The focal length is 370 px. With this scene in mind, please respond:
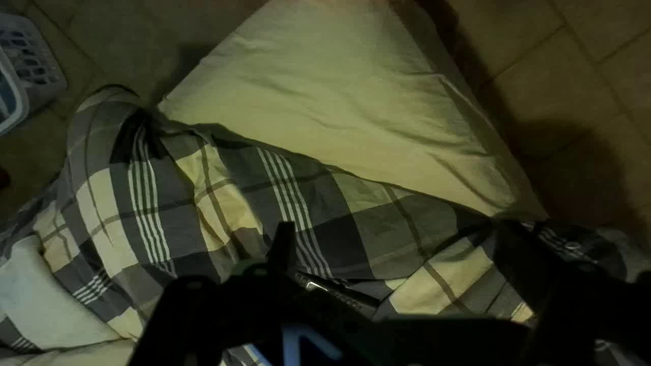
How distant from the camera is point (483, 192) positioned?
1.923ft

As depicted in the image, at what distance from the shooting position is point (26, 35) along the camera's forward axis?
1278 mm

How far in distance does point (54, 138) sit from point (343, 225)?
1.51m

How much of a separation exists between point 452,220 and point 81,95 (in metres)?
1.46

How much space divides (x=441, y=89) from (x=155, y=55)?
1.10m

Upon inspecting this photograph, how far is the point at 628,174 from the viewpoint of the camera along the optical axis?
1.10m

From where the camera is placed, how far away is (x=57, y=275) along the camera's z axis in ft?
2.61

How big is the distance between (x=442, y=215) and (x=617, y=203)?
917mm

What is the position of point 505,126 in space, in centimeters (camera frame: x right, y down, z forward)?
(53.1, -17.7, 111.6)

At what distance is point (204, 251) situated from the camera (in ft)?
1.78

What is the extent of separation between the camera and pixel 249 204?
20.42 inches

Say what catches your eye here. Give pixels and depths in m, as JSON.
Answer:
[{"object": "pale sheet", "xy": [330, 101], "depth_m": 0.551}]

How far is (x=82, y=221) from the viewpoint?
68.9cm

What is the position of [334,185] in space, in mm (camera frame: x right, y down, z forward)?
(11, 1, 553)

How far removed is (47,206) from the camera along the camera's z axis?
82.6 cm

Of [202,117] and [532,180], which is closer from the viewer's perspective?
[202,117]

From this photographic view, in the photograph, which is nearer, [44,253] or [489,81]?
[44,253]

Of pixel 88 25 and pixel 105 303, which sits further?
pixel 88 25
